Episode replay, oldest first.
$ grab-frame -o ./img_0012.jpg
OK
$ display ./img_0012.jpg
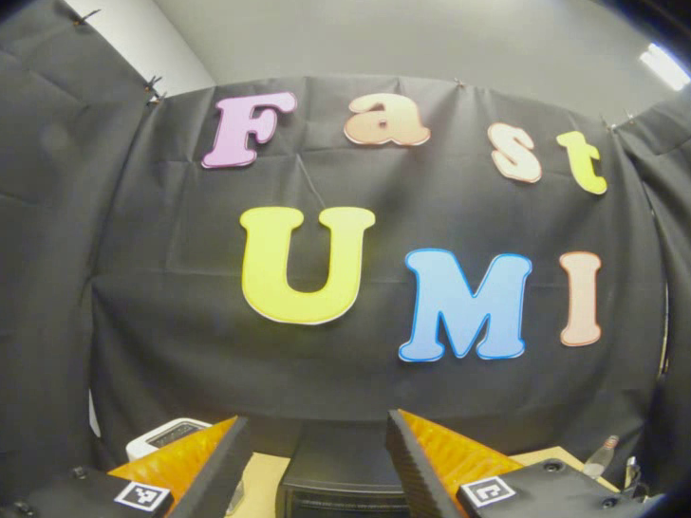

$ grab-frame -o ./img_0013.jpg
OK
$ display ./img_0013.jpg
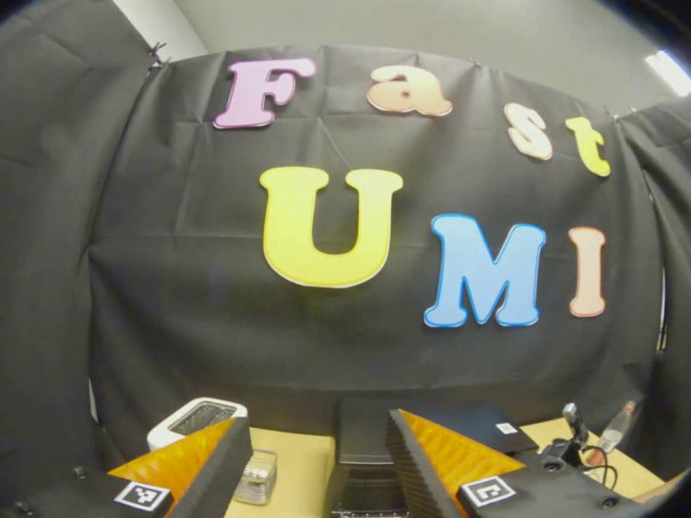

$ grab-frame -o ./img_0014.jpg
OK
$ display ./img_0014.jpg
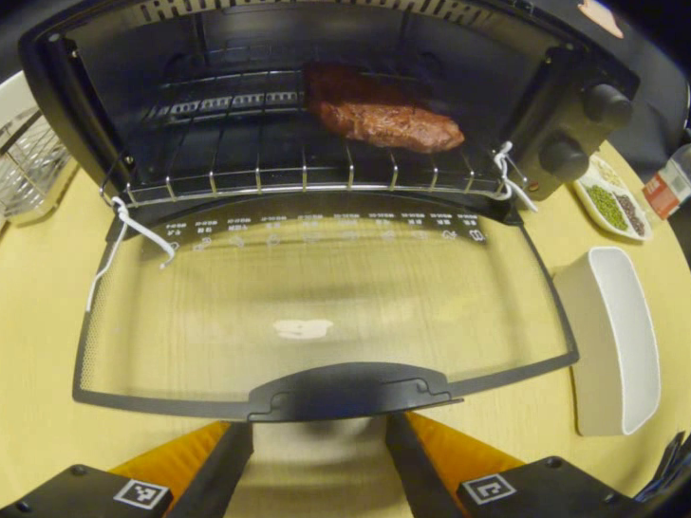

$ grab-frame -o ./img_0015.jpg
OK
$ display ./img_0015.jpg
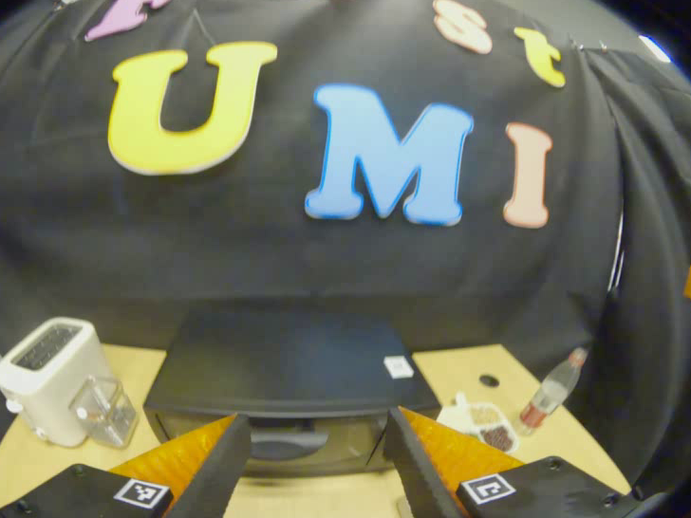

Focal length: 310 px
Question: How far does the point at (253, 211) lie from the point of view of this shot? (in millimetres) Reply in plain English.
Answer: The point at (253, 211) sits 517 millimetres from the camera.

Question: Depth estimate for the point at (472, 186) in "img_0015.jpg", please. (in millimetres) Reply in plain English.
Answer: The distance from the camera to the point at (472, 186) in "img_0015.jpg" is 574 millimetres.

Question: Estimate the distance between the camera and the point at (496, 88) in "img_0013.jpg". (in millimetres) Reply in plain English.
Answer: The point at (496, 88) in "img_0013.jpg" lies at roughly 777 millimetres from the camera.

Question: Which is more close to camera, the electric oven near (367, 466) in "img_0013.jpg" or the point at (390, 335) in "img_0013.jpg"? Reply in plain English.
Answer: Comparing the electric oven near (367, 466) in "img_0013.jpg" and the point at (390, 335) in "img_0013.jpg", the smaller distance from the camera belongs to the electric oven near (367, 466) in "img_0013.jpg".

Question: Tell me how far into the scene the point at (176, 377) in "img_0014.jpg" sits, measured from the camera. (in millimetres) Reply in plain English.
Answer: The camera sees the point at (176, 377) in "img_0014.jpg" at a depth of 146 millimetres.

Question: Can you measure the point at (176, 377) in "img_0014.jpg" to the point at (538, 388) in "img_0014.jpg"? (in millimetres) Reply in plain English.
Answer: The distance separating the point at (176, 377) in "img_0014.jpg" and the point at (538, 388) in "img_0014.jpg" is roughly 247 millimetres.

